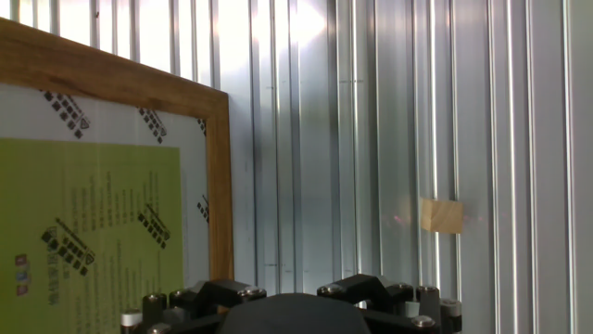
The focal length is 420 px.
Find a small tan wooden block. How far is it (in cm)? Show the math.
Location: (441, 219)
Endpoints: (422, 214), (462, 218)
Apparent span = √((462 − 422)² + (218 − 214)²) = 40 px
Physical span ≈ 3.7 cm
Distance from the camera = focal length × physical span / apparent span = 420 × 3.7 / 40 = 38.9 cm
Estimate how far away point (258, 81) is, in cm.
42.9
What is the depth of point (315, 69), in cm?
42.9
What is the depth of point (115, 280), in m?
0.28
